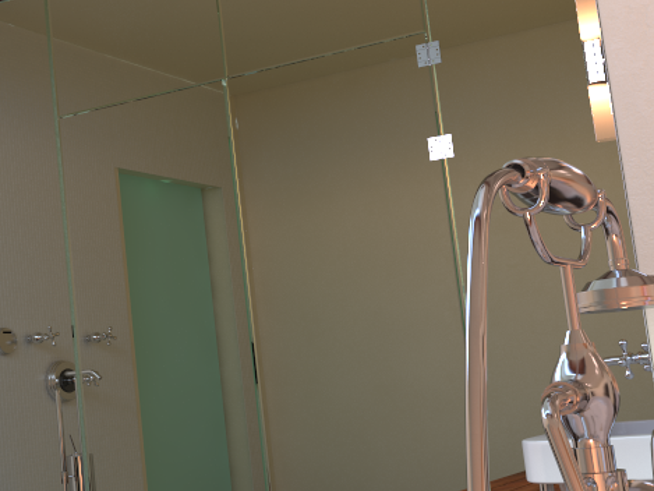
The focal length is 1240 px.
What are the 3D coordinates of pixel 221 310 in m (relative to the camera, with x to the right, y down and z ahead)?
(-0.33, 0.20, 3.86)

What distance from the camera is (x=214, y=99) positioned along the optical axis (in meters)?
3.94

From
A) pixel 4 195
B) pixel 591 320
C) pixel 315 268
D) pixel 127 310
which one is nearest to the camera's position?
pixel 591 320

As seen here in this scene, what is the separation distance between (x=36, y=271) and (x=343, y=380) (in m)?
1.22

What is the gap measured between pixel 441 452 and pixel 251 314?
2.39 ft

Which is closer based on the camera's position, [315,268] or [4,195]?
[315,268]

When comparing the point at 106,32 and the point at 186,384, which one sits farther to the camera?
the point at 106,32

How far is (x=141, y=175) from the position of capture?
4.03m

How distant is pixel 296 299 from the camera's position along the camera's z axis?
3743 mm

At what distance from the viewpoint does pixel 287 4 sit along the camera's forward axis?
152 inches

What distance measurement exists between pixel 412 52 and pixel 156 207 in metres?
0.98

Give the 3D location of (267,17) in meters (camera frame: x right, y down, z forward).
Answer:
(-0.19, -0.71, 3.88)

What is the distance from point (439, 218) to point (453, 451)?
658mm

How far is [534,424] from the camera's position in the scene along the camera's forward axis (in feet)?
11.2

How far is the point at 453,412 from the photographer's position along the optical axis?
3502 mm

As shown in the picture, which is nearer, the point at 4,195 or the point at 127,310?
the point at 127,310

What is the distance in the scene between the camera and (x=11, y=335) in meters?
4.23

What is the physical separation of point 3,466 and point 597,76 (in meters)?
2.59

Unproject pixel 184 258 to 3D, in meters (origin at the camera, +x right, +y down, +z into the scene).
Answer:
(-0.46, 0.04, 3.93)

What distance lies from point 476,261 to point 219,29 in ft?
11.3

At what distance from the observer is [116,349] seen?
403cm

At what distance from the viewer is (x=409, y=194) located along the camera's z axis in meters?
3.60

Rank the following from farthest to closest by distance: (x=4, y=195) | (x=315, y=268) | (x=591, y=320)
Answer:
(x=4, y=195) → (x=315, y=268) → (x=591, y=320)
